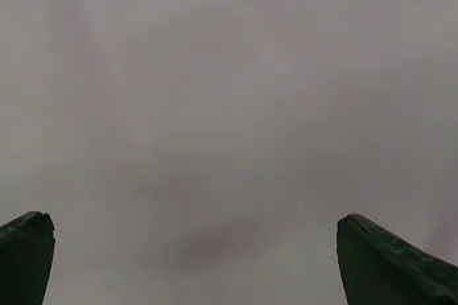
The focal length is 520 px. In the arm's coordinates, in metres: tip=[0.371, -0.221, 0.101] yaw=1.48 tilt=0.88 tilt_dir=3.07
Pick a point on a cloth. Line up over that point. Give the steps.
Cloth: pixel (198, 52)
Going straight down, the gripper lands at: (206, 201)
Gap right in the image ≈ -0.003 m
Gap up in the image ≈ 0.064 m
Image right, in the arm's axes = (cos(yaw), sin(yaw)) = (cos(1.48), sin(1.48)) = (0.091, 0.996)
Image up, in the arm's axes = (-sin(yaw), cos(yaw)) = (-0.996, 0.091)
Move = gap right * image right + gap up * image up = -0.003 * (0.091, 0.996) + 0.064 * (-0.996, 0.091) = (-0.064, 0.003) m
Target = tip + move = (0.371, -0.221) + (-0.064, 0.003) = (0.307, -0.218) m
Distance to move = sqrt((-0.064)^2 + 0.003^2) = 0.064 m
Lined up before moving (within 0.02 m)? 0.064 >= 0.02, so no
